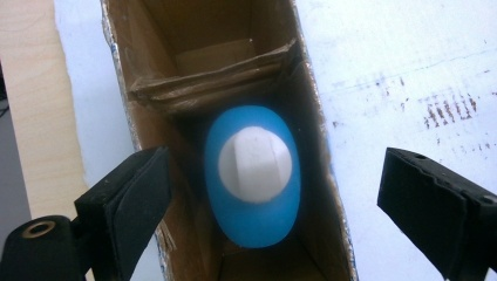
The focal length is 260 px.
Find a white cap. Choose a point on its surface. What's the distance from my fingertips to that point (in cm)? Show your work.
Where the fingertips would meet: at (270, 157), depth ≈ 11.4 cm
White cap: at (254, 164), depth ≈ 10.6 cm
Forward = object depth - fingertip depth = 10.6 - 11.4 = -0.8 cm
Right of the fingertips ≈ -0.7 cm
Down from the fingertips ≈ 0.2 cm
Distance = sqrt(forward^2 + right^2 + down^2) = sqrt((-0.8)^2 + (-0.7)^2 + 0.2^2) = 1.1 cm
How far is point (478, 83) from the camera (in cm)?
32.1
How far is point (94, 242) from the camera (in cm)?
6.2
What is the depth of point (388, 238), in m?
0.30
